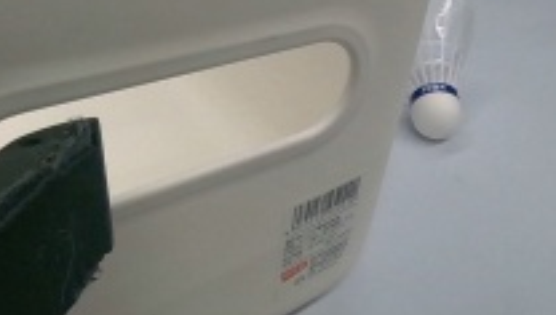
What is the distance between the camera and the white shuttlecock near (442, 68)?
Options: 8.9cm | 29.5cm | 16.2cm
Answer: 29.5cm
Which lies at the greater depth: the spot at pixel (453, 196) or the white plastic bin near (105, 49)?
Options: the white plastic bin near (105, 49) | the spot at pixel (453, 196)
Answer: the spot at pixel (453, 196)
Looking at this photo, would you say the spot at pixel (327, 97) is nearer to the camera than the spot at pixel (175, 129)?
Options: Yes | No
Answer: Yes
